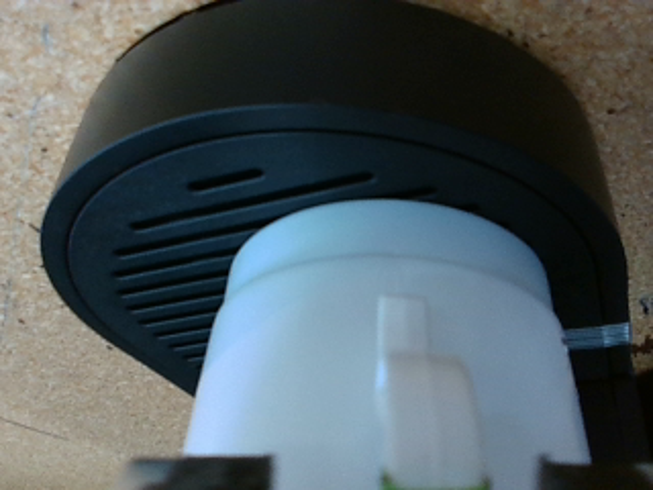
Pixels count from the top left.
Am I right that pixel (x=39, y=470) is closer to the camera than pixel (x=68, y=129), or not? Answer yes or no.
no
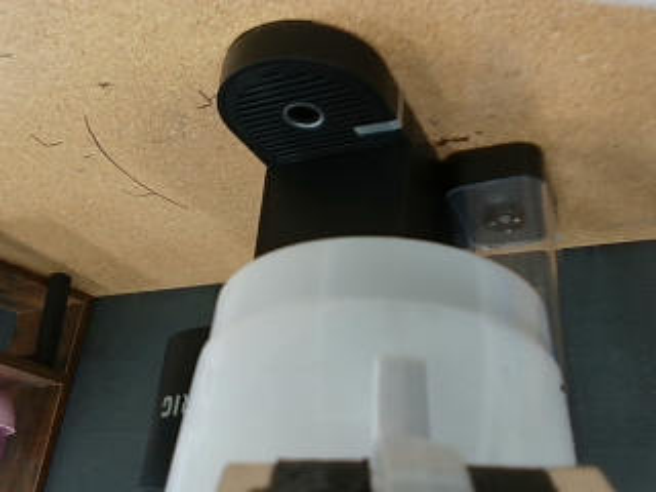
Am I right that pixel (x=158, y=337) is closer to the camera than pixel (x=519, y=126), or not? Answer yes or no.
no
